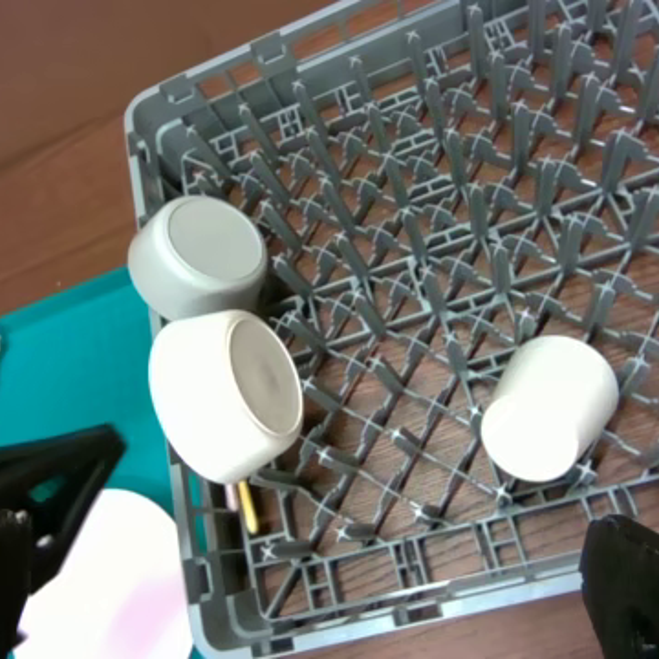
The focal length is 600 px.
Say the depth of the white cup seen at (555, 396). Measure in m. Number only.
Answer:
0.348
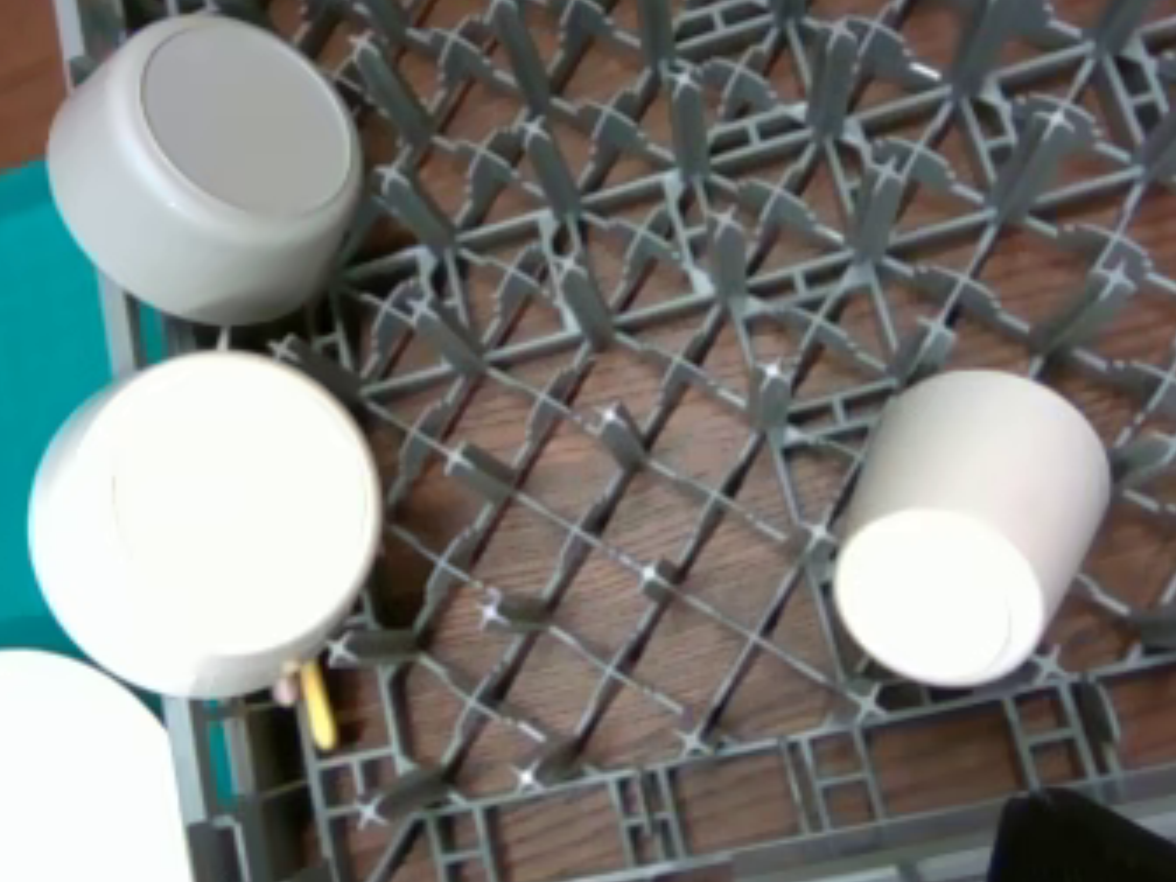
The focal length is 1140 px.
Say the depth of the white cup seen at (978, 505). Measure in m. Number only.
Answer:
0.311
